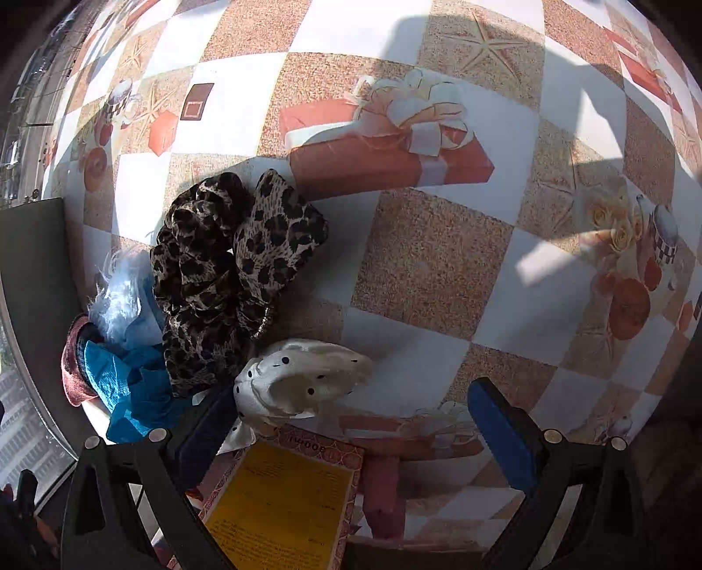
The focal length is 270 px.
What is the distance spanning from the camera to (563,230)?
109mm

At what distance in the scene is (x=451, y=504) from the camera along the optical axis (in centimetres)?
19.0

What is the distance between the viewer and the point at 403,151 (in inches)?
4.39

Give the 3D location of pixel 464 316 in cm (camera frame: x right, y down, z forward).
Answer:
(5.7, 0.9, 13.3)

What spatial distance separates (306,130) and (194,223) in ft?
0.229

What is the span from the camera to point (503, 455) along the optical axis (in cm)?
7.1

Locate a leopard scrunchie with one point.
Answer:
(232, 262)

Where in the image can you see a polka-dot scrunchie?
(303, 384)

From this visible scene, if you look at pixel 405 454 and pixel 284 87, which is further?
pixel 405 454

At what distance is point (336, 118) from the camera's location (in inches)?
4.32

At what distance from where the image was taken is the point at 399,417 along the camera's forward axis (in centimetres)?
15.9

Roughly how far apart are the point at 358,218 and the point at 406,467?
0.586 feet

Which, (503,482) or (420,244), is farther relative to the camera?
(503,482)

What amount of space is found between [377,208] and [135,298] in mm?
142

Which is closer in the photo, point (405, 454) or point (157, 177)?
point (157, 177)

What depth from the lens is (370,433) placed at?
0.547ft

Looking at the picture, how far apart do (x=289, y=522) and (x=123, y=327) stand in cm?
15.1

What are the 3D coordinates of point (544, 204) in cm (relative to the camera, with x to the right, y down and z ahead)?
(9.7, -4.8, 10.7)

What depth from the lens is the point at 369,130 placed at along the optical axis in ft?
0.362
